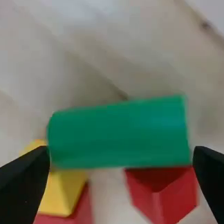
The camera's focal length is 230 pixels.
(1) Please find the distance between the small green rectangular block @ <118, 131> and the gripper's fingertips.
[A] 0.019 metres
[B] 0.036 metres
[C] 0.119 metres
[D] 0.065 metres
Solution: A
